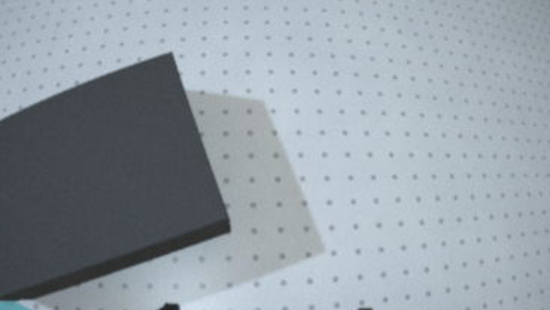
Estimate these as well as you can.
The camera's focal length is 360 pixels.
1. need distance the box at (x=93, y=182) to the point at (x=151, y=210)
In inches, please.
Approximately 1.3 in.
2. Find the distance between the point at (x=5, y=155) and the camera. In inches, please.
Approximately 6.2 in.
3. In three-dimensional space, how far apart are the point at (x=130, y=42) and the point at (x=540, y=72) (inches)?
Approximately 14.4 in.
